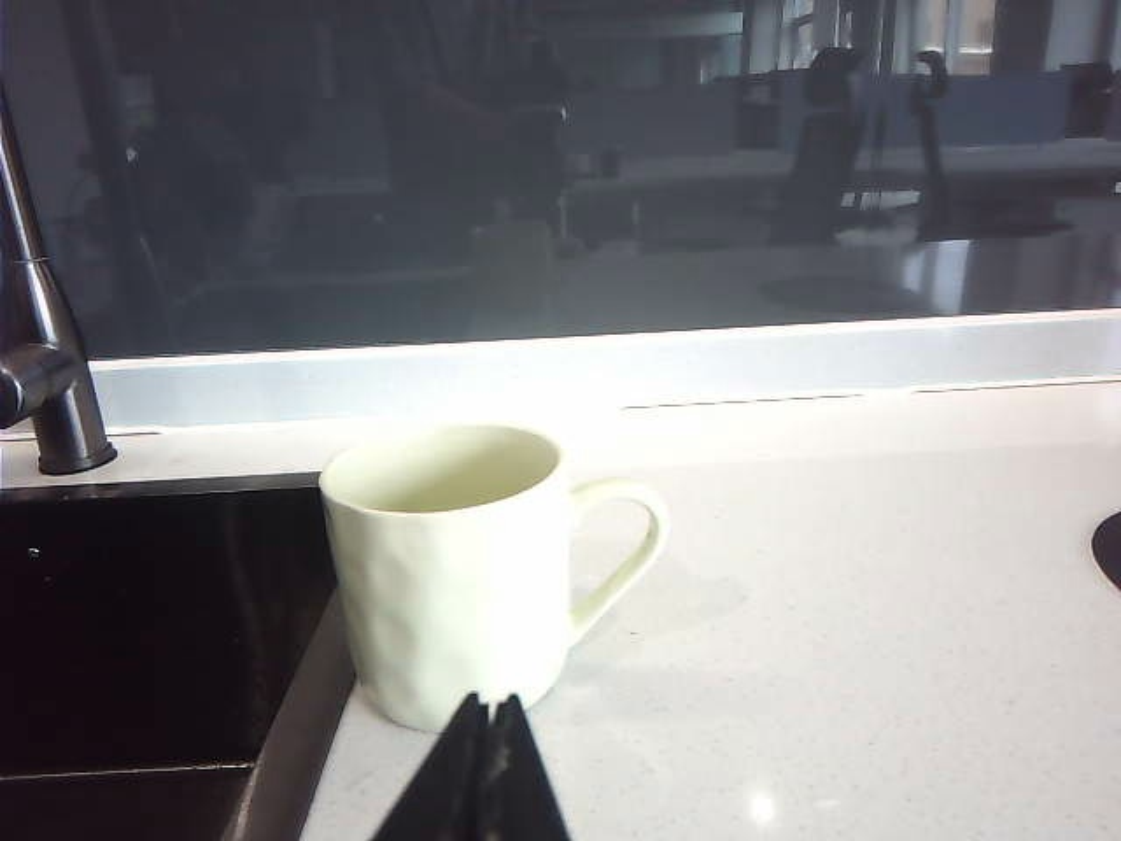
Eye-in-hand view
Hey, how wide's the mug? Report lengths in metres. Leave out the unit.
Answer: 0.123
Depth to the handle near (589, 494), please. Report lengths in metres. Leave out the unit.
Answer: 0.300
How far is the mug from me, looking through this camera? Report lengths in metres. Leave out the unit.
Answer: 0.255
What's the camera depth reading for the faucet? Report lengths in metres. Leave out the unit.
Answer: 0.509
